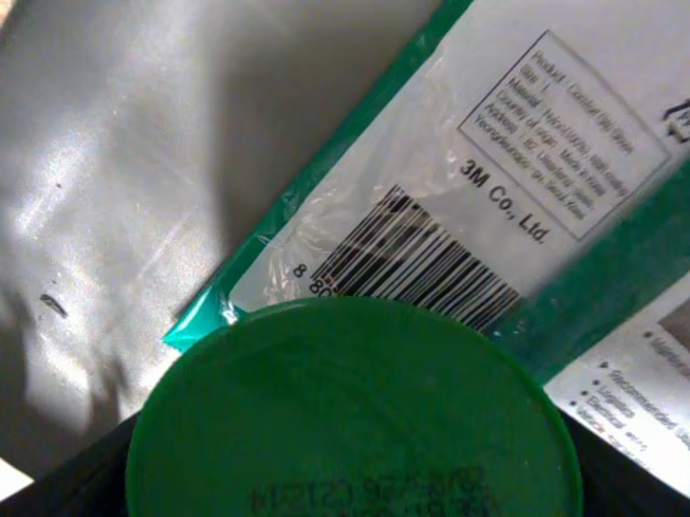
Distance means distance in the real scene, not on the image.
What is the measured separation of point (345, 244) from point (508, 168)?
0.035 m

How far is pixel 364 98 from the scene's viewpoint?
91 millimetres

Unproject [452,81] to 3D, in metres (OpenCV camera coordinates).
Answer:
(0.020, -0.033, 0.086)

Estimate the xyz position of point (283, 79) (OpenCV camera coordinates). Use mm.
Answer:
(-12, -35, 92)

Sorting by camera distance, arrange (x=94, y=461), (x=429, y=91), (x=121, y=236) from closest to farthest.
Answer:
(x=94, y=461) < (x=429, y=91) < (x=121, y=236)

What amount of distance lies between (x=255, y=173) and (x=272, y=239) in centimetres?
1.5

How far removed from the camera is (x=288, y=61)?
91mm

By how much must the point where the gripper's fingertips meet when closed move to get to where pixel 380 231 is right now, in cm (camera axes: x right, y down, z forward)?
(0.9, -3.9, 0.1)

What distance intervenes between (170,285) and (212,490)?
0.059 metres

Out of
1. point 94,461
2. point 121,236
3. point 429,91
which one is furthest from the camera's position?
point 121,236

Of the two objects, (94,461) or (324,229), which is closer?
(94,461)

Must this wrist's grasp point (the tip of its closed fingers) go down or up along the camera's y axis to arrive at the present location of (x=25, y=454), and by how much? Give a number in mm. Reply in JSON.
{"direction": "down", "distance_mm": 22}

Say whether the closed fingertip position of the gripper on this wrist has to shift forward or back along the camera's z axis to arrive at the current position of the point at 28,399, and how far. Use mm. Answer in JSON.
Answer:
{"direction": "forward", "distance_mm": 30}

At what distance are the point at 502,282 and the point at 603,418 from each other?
0.043 metres

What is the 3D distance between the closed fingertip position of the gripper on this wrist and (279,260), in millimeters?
37

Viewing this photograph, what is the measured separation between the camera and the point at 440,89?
87 millimetres

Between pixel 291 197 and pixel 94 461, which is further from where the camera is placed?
pixel 291 197

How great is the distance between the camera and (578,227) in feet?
0.302

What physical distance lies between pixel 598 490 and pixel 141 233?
10.0cm

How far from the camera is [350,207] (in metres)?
0.096

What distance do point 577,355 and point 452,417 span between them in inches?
1.98

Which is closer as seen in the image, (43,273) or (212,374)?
(212,374)

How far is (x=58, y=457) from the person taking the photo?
5.16 inches

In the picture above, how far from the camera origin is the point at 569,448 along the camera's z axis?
66mm

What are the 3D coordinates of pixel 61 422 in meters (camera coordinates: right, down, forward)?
(-0.079, 0.046, 0.127)

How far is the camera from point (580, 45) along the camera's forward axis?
81 millimetres

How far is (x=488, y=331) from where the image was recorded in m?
0.101
